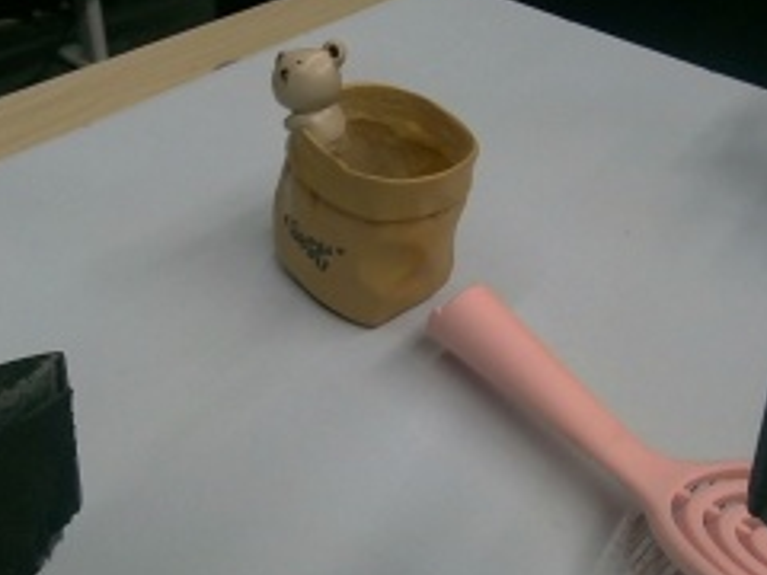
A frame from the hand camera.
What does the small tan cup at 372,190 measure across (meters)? 0.077 m
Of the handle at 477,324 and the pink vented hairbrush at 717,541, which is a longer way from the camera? The handle
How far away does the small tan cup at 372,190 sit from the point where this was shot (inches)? 10.1 in
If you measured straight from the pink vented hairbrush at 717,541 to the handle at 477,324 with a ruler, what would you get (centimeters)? 11.0 cm
